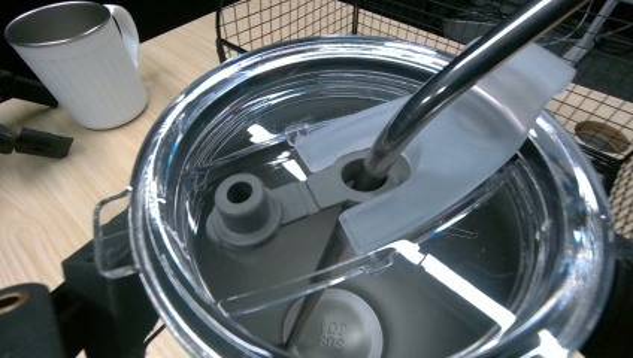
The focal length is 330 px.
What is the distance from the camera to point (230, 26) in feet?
1.641

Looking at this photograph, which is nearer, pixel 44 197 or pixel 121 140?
pixel 44 197

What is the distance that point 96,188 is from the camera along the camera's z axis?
0.302 metres

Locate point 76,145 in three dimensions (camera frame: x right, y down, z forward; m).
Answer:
(-0.251, -0.035, 0.339)

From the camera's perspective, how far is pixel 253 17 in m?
0.517

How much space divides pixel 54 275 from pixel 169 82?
0.830 feet

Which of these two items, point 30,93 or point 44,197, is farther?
point 30,93

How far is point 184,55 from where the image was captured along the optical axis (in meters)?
0.448

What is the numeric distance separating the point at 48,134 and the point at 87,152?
0.035 m

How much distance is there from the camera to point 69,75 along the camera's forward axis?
0.297 m

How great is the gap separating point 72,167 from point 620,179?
52.2 centimetres

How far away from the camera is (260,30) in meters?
0.486

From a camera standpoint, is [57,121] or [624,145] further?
[57,121]

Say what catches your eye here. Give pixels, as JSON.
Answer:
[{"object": "metal straw", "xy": [462, 73]}]

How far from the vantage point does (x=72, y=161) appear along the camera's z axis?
0.323 metres

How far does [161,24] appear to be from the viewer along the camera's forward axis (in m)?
1.060

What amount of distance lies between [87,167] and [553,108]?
504 mm

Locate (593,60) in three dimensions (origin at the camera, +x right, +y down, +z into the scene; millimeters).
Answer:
(1348, -575, 1565)
